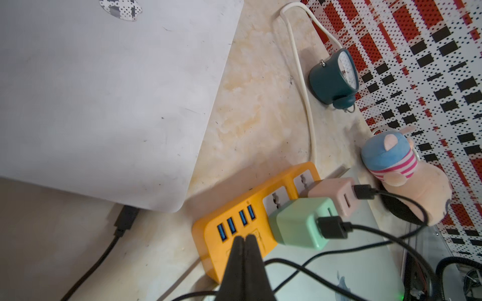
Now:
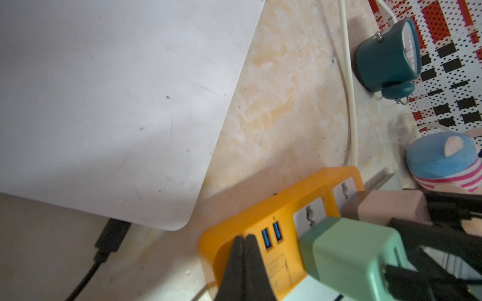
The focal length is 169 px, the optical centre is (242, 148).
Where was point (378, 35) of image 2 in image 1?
[322, 62]
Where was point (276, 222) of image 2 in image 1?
[250, 205]
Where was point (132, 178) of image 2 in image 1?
[139, 175]
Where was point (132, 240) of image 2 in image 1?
[140, 224]
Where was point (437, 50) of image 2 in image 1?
[376, 68]
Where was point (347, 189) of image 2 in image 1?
[306, 179]
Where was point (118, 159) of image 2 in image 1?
[129, 162]
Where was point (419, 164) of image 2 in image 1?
[370, 159]
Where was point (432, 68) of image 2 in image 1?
[375, 82]
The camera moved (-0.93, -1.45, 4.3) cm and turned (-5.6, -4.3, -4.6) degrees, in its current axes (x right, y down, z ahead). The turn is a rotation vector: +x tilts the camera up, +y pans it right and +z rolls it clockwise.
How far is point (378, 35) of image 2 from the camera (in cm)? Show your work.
In image 1: (322, 62)
Lens distortion: small, but non-square pixels can throw off triangulation
Depth by eye ≈ 22.2 cm
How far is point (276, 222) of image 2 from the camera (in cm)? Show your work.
In image 1: (250, 205)
Lens distortion: small, but non-square pixels can throw off triangulation
Depth by eye ≈ 11.4 cm
